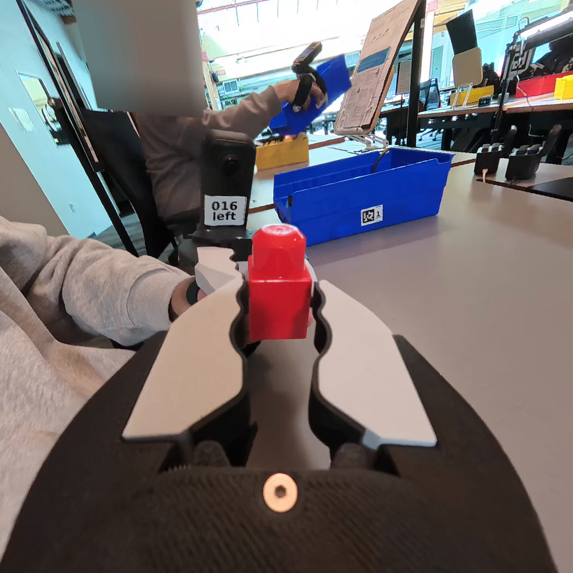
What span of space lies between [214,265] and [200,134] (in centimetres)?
95.3

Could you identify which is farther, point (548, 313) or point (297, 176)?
point (297, 176)

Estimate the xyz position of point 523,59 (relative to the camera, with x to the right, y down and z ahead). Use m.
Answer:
(1.667, -1.598, 2.082)

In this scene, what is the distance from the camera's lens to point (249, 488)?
49mm

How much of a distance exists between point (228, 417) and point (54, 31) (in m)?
6.492

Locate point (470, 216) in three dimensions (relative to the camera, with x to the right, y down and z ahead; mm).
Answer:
(325, -122, 508)

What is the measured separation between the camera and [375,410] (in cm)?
6.9

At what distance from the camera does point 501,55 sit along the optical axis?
4875mm

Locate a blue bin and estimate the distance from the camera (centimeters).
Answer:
[364,196], 48.4 centimeters

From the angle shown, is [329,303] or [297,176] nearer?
[329,303]

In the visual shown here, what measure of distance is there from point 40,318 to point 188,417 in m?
0.368

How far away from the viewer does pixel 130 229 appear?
12.308 feet

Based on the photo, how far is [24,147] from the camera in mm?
3204

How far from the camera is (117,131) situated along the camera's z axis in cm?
108.9

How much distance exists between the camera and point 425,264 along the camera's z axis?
0.400m

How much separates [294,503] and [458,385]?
0.230 metres

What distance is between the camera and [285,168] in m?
1.354

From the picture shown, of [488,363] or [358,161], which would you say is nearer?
[488,363]
